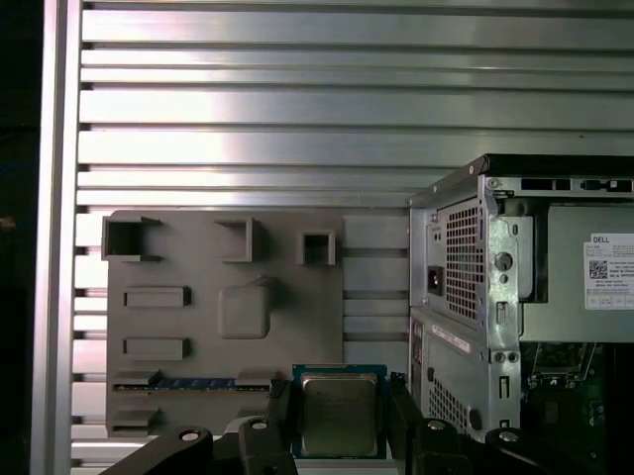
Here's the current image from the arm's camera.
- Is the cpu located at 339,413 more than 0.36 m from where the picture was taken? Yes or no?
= no
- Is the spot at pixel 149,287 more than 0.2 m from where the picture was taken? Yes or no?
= yes
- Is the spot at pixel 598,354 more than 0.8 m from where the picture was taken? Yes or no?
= no
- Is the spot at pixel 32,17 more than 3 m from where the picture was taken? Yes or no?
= no
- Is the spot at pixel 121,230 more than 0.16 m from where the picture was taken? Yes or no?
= yes
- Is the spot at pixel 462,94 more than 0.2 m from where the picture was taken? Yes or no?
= yes
